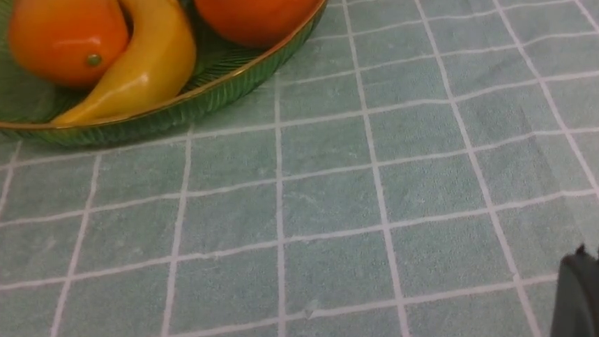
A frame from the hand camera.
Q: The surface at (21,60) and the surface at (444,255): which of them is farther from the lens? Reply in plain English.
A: It's the surface at (21,60).
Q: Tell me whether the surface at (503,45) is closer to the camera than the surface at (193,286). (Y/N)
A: N.
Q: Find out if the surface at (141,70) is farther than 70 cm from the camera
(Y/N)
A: N.
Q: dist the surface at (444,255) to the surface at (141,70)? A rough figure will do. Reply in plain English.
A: Roughly 19 cm in a straight line.
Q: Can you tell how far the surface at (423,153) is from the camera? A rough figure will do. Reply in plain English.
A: I'd estimate 31 cm.
